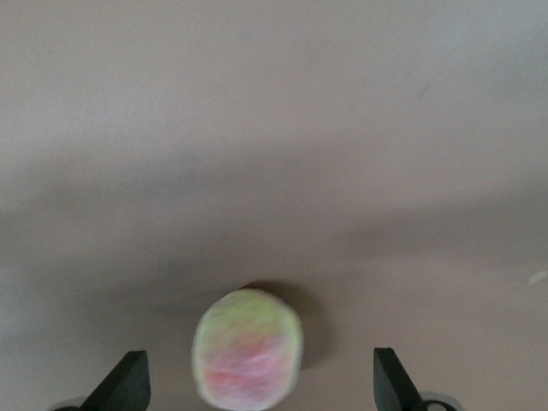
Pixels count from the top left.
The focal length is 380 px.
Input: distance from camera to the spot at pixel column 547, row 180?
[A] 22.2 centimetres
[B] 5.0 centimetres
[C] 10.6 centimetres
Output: [A] 22.2 centimetres
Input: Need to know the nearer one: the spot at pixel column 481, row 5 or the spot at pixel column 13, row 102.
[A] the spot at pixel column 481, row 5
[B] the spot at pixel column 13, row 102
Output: [A] the spot at pixel column 481, row 5
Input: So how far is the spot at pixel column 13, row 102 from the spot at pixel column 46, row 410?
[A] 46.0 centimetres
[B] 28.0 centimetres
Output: [B] 28.0 centimetres
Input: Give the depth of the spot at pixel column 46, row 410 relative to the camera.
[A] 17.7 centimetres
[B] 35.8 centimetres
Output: [B] 35.8 centimetres
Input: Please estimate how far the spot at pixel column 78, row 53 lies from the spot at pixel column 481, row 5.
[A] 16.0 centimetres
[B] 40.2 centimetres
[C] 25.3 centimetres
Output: [C] 25.3 centimetres
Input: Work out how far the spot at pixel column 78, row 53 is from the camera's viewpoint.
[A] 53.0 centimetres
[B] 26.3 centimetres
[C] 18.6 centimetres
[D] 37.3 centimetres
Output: [B] 26.3 centimetres
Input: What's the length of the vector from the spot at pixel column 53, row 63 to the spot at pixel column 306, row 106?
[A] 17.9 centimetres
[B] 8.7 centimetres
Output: [A] 17.9 centimetres
